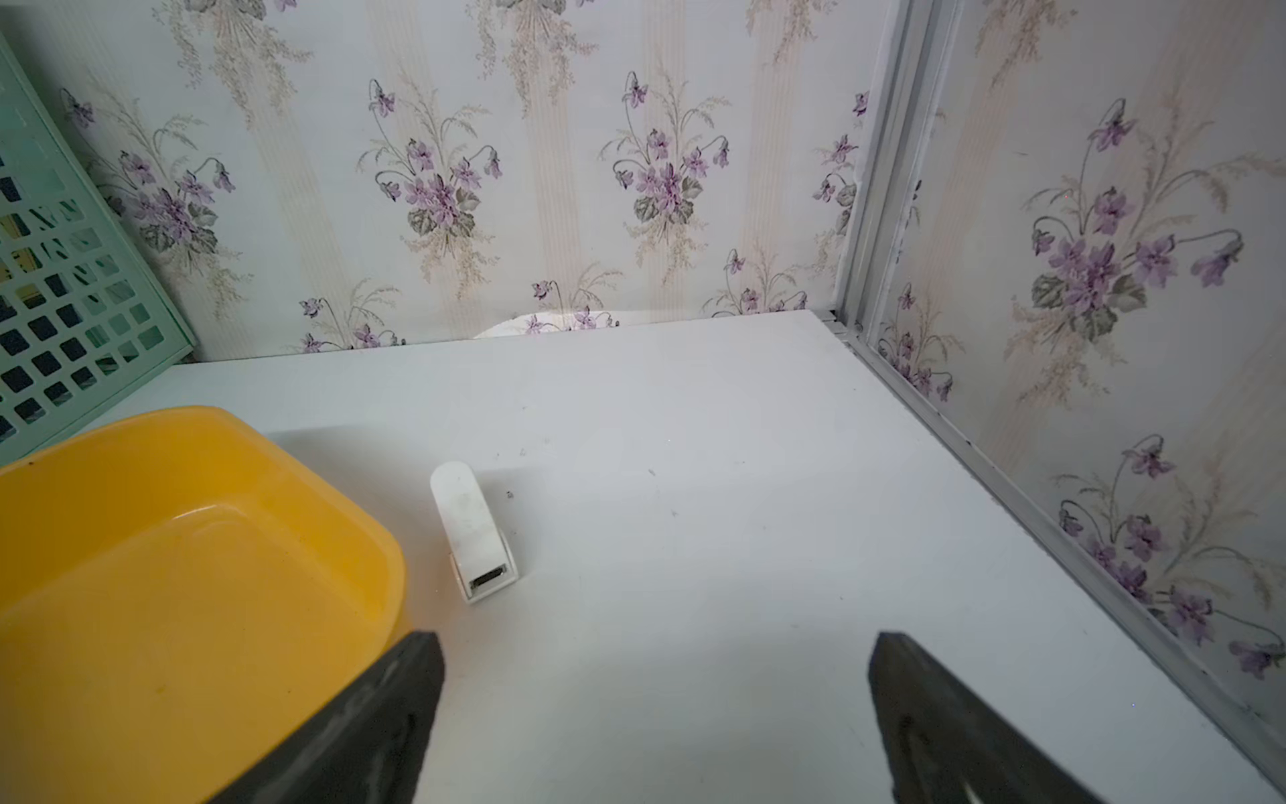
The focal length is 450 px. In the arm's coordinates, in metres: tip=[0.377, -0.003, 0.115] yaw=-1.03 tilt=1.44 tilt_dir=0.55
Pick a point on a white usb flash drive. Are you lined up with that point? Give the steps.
White usb flash drive: at (479, 548)
Where the gripper would land if it went straight down: below the image
Gap right in the image ≈ -0.082 m
Gap up in the image ≈ 0.091 m
Image right, in the arm's axes = (cos(yaw), sin(yaw)) = (cos(-1.03), sin(-1.03)) = (0.515, -0.857)
Image up, in the arm's axes = (-sin(yaw), cos(yaw)) = (0.857, 0.515)
Move = gap right × image right + gap up × image up = -0.082 × (0.515, -0.857) + 0.091 × (0.857, 0.515) = (0.036, 0.117) m
New position = tip + move = (0.377, -0.003) + (0.036, 0.117) = (0.413, 0.114) m
Distance to move = √(0.036² + 0.117²) = 0.122 m
Lined up (within 0.02 m)? 0.122 ≥ 0.02, so no
